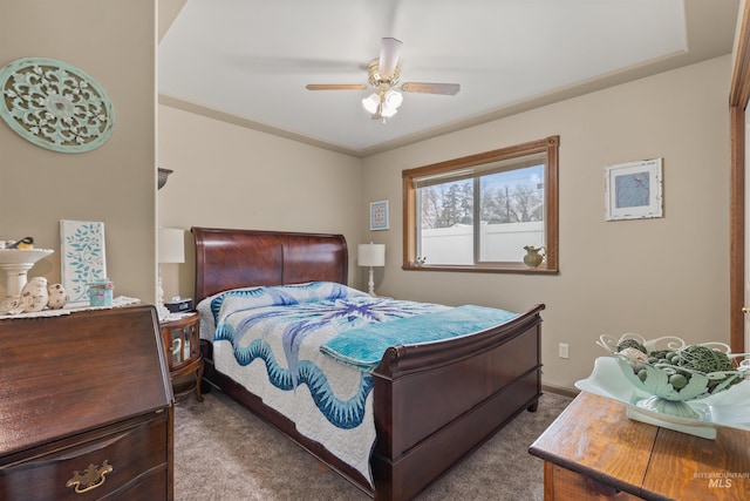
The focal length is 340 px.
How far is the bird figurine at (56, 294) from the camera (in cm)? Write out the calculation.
Edge pixels: (57, 282), (57, 309)
Physical span ≈ 8.9 cm
Span in the image = 309 − 282 = 27 px
Depth = focal length × physical span / span in the image = 340 × 8.9 / 27 = 112.1 cm
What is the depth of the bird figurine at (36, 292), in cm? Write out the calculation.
Edge pixels: (35, 276), (35, 312)
Physical span ≈ 11.0 cm
Span in the image = 312 − 276 = 36 px
Depth = focal length × physical span / span in the image = 340 × 11.0 / 36 = 103.9 cm
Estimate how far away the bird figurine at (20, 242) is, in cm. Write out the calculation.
Edge pixels: (6, 246), (34, 243)
Physical span ≈ 9.0 cm
Span in the image = √((34 − 6)² + (246 − 243)²) = 28 px
Depth = focal length × physical span / span in the image = 340 × 9.0 / 28 = 109.3 cm
